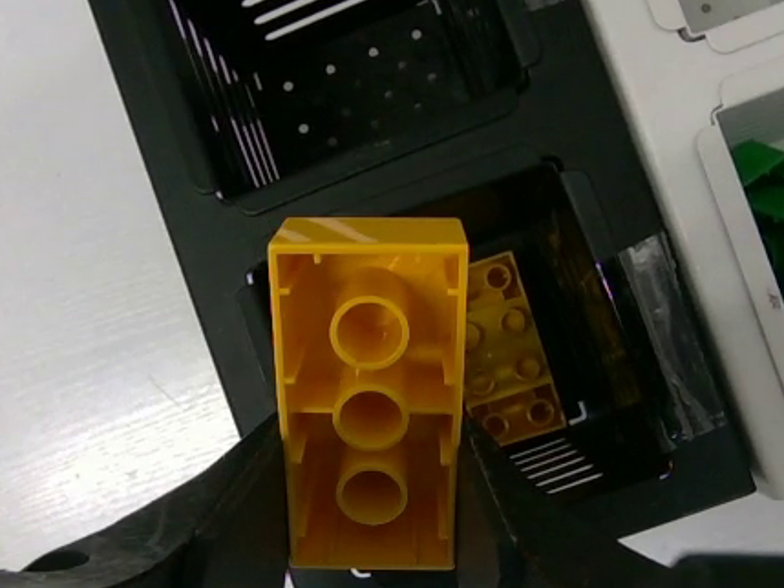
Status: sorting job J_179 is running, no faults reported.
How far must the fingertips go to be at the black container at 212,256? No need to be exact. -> 6 centimetres.
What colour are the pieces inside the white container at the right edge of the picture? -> The pieces in the white container are green.
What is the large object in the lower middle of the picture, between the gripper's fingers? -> It is a yellow toy building block with its hollow underside facing the camera.
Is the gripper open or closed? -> Closed around an object
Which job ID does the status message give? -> The job ID is J_179.
